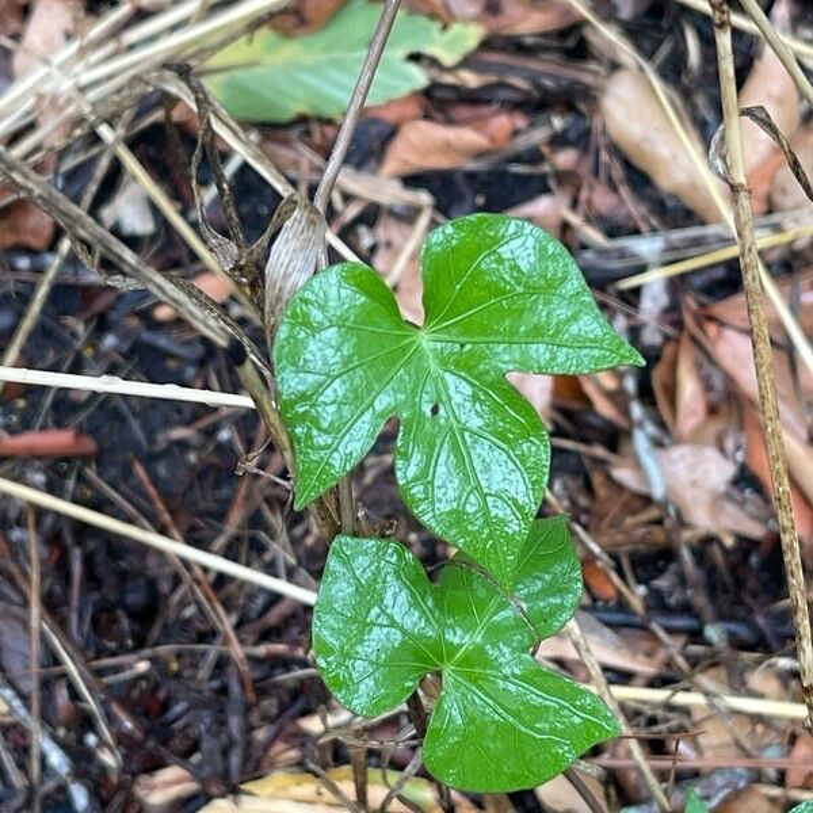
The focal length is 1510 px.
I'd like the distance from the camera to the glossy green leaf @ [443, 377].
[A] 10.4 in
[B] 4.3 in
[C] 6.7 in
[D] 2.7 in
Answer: A
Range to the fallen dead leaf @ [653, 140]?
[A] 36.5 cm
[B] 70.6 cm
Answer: A
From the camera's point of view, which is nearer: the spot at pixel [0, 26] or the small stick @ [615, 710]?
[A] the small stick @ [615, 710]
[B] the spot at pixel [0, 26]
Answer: A
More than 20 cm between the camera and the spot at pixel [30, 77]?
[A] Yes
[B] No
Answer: A
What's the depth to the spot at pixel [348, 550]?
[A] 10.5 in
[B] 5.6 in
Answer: A
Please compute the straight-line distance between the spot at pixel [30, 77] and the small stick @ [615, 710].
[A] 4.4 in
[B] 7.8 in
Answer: B
